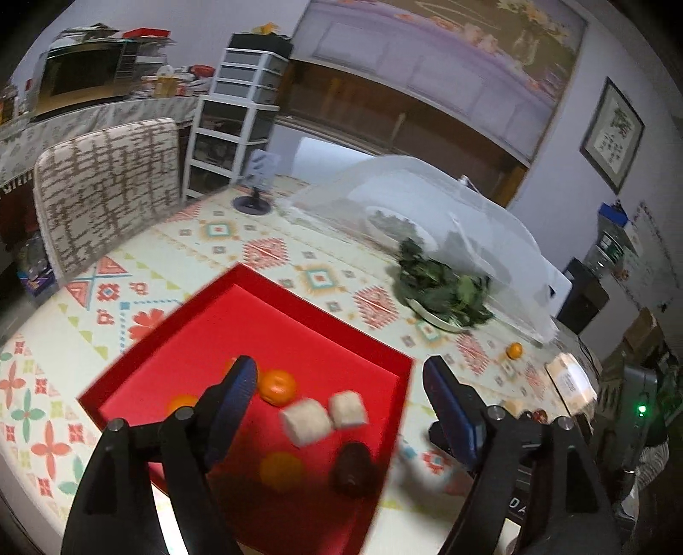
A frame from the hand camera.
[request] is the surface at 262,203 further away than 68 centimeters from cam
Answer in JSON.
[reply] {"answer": false}
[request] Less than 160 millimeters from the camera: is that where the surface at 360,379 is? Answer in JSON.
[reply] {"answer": false}
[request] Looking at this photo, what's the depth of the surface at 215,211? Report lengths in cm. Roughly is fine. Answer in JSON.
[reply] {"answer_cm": 42}
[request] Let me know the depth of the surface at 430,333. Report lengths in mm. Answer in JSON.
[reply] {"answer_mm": 387}
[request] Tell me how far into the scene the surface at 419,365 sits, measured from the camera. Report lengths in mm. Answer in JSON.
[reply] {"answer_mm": 325}
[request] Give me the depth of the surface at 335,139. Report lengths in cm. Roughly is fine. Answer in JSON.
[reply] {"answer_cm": 131}
